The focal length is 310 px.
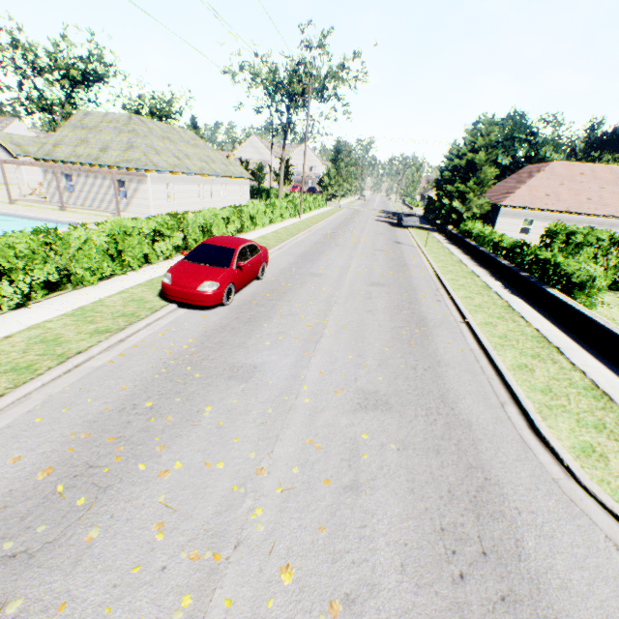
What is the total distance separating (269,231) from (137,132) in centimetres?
1542

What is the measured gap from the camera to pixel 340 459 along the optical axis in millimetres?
4633

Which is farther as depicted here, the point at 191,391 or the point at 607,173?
the point at 607,173

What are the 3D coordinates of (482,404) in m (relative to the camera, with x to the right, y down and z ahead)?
(3.48, 1.92, 6.24)

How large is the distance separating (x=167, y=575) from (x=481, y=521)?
3709 mm

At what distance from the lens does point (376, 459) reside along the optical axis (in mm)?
4699

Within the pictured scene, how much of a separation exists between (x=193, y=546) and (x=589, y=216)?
120 ft

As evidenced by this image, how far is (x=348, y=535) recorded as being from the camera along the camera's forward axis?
143 inches

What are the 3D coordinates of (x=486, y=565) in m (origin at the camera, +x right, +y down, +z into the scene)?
(2.00, 2.88, 3.48)

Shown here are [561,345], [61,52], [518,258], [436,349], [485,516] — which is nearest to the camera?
[485,516]

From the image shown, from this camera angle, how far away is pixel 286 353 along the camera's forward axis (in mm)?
7336

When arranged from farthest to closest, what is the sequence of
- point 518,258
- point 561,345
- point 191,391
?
1. point 518,258
2. point 561,345
3. point 191,391

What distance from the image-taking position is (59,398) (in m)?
5.29

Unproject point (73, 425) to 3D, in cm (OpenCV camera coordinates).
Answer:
(-365, 179, 480)

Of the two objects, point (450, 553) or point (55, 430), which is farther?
point (55, 430)

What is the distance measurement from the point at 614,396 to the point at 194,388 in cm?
892

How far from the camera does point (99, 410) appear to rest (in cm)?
512

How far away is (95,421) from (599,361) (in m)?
11.7

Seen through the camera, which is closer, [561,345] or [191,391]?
[191,391]

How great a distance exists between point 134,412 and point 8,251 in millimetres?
5947

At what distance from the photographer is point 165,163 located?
86.7 feet

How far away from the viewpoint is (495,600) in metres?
3.19

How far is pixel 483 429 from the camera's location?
5559 millimetres
